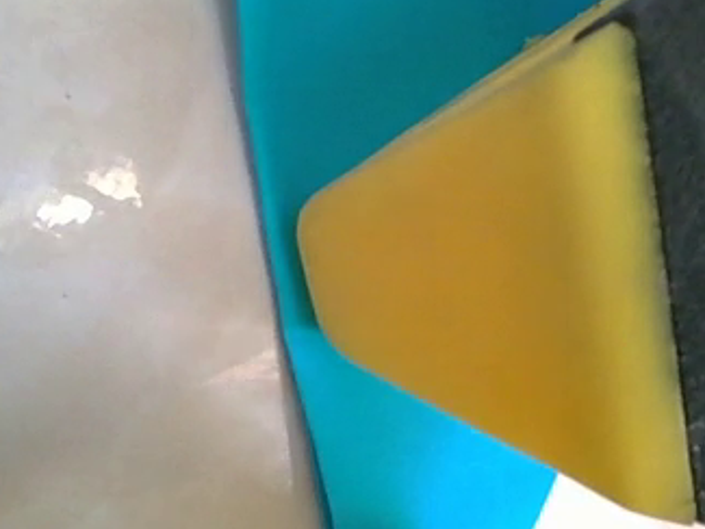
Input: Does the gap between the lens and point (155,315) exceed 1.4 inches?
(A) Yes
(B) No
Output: A
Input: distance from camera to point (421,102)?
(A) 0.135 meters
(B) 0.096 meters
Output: B
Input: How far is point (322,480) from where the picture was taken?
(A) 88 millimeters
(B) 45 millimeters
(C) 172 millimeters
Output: A
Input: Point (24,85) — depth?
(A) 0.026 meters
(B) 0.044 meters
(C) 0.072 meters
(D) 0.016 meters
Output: C
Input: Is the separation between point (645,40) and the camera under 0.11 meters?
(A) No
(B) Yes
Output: B
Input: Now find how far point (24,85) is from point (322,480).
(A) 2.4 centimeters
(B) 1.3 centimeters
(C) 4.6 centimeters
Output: C
